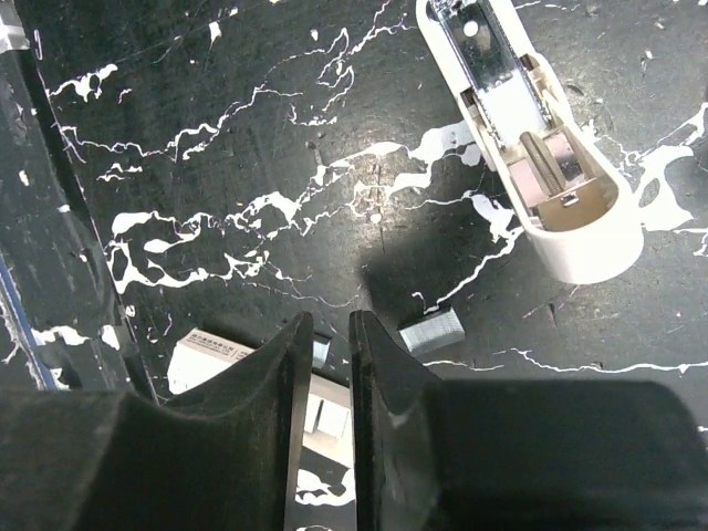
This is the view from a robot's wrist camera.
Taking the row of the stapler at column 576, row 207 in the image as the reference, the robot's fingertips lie below it.
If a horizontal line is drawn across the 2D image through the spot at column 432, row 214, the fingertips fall below it.
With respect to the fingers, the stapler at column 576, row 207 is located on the right.
